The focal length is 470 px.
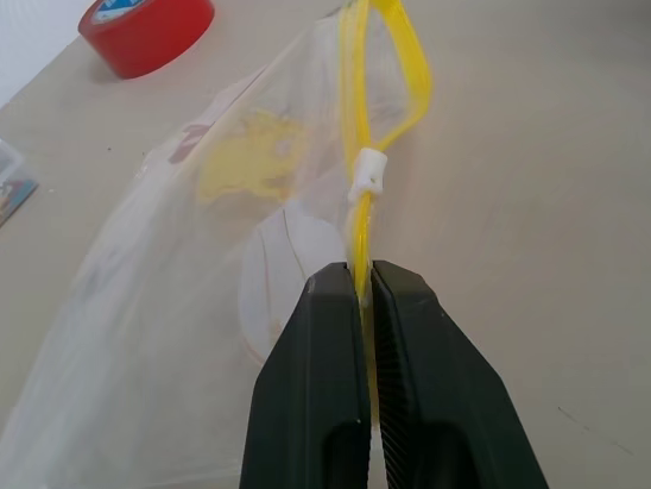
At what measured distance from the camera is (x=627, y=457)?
0.378ft

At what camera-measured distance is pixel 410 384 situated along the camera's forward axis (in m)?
0.063

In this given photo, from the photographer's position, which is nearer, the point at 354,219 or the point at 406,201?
the point at 354,219

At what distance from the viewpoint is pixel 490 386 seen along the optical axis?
2.57 inches

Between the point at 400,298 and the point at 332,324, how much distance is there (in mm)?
13

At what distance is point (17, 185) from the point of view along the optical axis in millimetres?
326

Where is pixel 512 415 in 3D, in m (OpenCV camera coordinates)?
(0.025, 0.023, 0.063)

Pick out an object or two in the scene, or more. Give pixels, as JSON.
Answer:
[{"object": "clear plastic bag", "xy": [172, 308]}]

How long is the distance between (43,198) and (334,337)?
1.077 feet

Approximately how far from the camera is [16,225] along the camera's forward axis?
1.041 ft

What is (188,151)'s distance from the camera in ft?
0.872

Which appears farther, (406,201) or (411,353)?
(406,201)

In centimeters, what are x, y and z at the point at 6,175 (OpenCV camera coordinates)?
(-22.5, -4.9, 32.2)

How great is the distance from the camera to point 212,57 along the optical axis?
1.160ft

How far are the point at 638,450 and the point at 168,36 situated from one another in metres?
0.397

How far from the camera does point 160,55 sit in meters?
0.381

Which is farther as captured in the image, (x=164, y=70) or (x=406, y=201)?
(x=164, y=70)

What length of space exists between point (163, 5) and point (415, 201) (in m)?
0.296
